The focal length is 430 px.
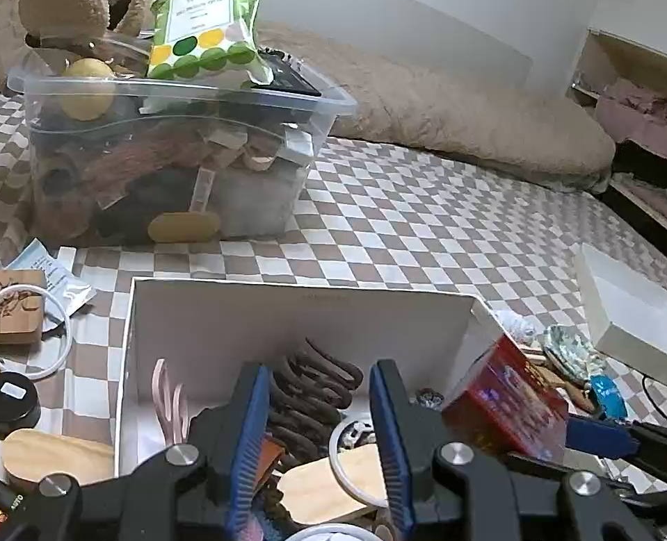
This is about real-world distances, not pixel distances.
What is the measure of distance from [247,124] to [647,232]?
4.580 feet

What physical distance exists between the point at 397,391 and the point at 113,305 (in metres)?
0.352

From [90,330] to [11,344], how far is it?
3.03 inches

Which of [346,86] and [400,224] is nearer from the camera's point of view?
[400,224]

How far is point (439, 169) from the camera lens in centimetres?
99.5

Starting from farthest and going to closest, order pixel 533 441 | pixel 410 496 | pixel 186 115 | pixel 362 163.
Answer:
pixel 362 163 > pixel 186 115 > pixel 533 441 > pixel 410 496

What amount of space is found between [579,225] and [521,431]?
1081 millimetres

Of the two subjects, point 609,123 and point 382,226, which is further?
point 609,123

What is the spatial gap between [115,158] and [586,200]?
1.368 m

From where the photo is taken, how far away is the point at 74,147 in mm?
353

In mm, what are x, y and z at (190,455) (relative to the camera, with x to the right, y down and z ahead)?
(-28, 37, 75)

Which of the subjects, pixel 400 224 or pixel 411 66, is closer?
pixel 400 224

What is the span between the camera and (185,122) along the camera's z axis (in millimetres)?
393

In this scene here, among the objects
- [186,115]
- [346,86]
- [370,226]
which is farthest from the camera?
[346,86]

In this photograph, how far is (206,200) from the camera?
0.474 m

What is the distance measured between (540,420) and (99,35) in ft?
1.464

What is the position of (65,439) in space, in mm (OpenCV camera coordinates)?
(-172, 111, 220)

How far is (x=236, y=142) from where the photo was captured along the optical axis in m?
0.440

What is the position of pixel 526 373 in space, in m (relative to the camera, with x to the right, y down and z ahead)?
(0.091, 0.049, 0.183)

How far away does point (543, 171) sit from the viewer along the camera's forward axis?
1.150 metres

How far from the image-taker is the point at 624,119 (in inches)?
47.45

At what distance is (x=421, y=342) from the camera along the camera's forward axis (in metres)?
0.344

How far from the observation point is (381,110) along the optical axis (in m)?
0.967
